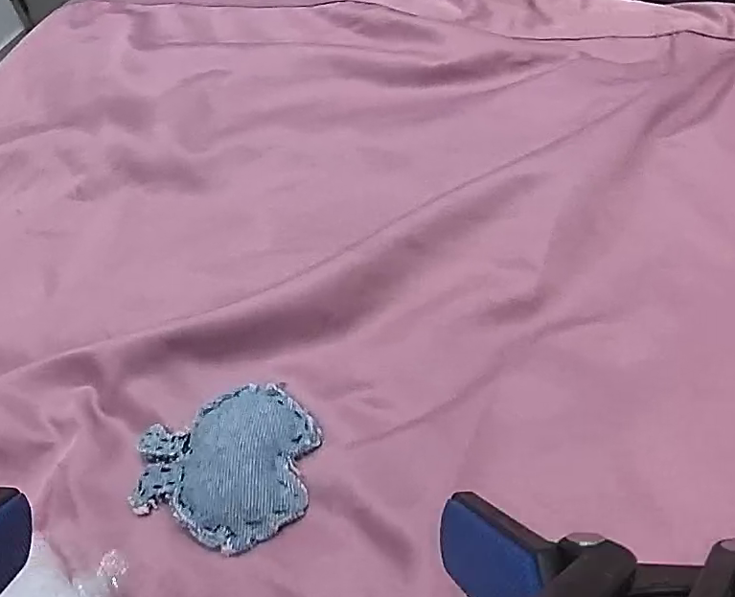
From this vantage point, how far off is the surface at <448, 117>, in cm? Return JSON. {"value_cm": 33.5}
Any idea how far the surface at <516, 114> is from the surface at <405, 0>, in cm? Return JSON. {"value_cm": 11.8}
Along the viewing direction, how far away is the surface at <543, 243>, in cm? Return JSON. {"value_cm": 27.9}
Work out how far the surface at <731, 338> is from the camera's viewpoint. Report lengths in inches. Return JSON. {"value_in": 9.4}
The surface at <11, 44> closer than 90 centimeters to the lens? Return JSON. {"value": false}
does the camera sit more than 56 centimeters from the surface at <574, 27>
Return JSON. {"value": false}
